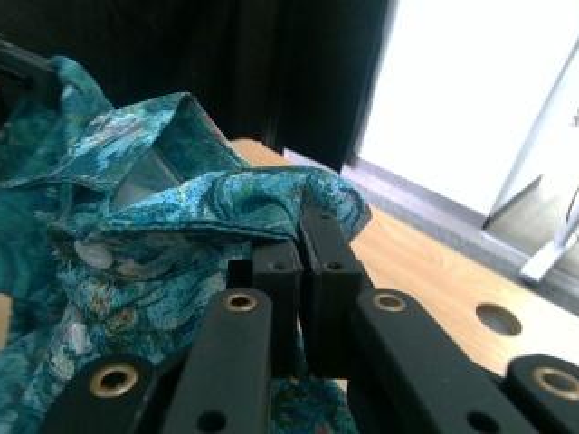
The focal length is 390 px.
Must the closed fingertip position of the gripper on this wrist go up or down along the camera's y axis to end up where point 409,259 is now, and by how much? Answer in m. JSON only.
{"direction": "down", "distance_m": 0.049}

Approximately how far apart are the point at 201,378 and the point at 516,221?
2144 millimetres

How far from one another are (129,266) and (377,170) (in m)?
2.023

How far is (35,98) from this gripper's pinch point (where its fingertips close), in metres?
0.202

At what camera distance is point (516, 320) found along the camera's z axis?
1.571 feet

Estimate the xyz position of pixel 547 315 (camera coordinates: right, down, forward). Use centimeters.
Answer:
(30.7, 11.8, 49.5)

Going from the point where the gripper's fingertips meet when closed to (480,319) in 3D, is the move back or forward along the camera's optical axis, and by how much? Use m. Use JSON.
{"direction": "forward", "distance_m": 0.361}

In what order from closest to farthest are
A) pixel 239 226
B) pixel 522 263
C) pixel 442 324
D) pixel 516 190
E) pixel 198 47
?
pixel 239 226
pixel 442 324
pixel 198 47
pixel 522 263
pixel 516 190

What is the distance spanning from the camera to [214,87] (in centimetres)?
154.3

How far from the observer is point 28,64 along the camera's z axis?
21.3cm

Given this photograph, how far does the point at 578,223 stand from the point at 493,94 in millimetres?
611

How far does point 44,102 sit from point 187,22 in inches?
50.59

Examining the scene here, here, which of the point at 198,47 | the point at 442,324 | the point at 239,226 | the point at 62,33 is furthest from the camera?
the point at 198,47

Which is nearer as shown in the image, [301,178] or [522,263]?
[301,178]

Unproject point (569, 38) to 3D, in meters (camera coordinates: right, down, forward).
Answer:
(0.962, -0.617, 1.442)

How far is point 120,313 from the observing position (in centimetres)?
11.5

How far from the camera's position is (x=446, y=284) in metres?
0.515

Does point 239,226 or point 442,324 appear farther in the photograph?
point 442,324

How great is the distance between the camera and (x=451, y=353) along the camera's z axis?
6.0 cm

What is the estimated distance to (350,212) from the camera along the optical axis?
0.375ft

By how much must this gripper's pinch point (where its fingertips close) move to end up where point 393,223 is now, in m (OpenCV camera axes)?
(0.159, 0.001, 0.507)

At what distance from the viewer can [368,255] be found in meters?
0.541

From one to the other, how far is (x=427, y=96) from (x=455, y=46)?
8.82 inches

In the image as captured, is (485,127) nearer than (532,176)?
Yes

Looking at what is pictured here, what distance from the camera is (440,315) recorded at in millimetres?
469

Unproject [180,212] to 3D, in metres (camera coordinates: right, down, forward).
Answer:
(-0.029, -0.001, 0.101)

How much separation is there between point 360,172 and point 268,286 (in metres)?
2.086
